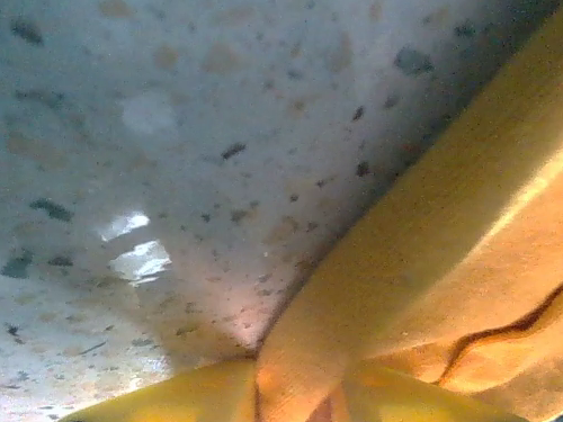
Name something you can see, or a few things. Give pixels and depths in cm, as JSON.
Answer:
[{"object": "cloth", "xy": [467, 250], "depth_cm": 5.4}]

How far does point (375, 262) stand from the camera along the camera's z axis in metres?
0.060

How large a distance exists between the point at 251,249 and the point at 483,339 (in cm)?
6.0

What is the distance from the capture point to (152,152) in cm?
4.3

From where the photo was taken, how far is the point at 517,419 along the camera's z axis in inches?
2.53

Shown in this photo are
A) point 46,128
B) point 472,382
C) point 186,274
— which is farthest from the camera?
point 472,382

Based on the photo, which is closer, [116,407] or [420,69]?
[420,69]

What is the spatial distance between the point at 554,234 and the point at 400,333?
2.8 cm

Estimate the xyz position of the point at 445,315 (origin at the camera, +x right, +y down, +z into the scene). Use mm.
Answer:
(27, 17, 72)

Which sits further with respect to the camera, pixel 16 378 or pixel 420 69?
pixel 16 378

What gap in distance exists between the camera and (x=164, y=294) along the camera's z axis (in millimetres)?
62

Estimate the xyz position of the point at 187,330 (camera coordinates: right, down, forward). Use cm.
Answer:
(-1.6, 2.0, 7.2)

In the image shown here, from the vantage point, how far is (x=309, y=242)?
6.2 centimetres

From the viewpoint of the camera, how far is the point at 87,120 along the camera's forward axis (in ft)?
0.125

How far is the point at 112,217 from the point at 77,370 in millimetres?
39

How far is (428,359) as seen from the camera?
90 mm

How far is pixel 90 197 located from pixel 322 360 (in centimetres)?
4.6

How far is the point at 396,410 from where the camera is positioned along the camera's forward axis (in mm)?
70
